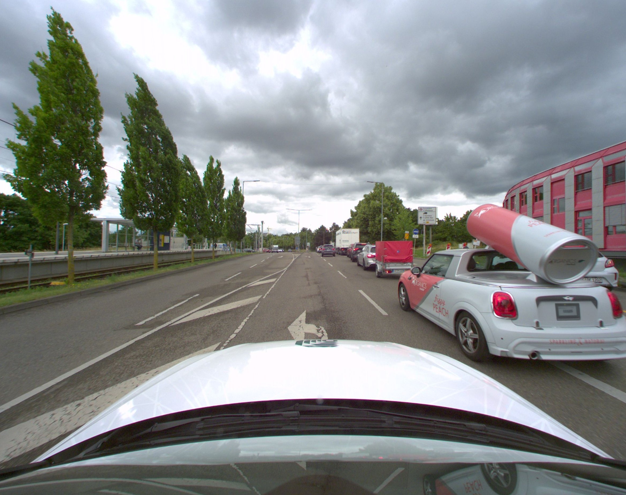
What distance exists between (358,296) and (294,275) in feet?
17.6

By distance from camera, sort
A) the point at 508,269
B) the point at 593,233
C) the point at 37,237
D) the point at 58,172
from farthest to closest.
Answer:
the point at 37,237, the point at 593,233, the point at 58,172, the point at 508,269

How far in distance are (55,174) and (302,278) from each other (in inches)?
361

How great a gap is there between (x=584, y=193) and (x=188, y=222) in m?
30.1

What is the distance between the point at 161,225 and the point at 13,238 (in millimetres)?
38786

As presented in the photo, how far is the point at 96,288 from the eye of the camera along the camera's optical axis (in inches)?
336

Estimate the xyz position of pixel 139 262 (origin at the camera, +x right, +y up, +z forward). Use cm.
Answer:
(-1526, -126, 2273)

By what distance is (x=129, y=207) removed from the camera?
44.8 feet

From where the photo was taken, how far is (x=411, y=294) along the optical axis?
5.40 m

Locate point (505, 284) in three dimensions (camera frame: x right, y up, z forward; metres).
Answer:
(2.34, -0.44, 3.15)

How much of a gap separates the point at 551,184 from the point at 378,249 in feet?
70.2

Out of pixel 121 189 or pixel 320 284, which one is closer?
pixel 320 284

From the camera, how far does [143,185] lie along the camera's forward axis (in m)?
13.5

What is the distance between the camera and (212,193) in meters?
24.6

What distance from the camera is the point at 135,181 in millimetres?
12923

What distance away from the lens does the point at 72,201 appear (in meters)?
8.85

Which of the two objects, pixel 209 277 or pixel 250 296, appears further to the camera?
pixel 209 277

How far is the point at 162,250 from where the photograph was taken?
30.0m

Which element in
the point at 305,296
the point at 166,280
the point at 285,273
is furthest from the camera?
the point at 285,273

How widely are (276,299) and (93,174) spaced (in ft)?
26.7

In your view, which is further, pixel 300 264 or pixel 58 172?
pixel 300 264

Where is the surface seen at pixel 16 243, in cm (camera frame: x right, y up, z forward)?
(-4014, 59, 3501)

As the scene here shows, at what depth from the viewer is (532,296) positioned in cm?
297
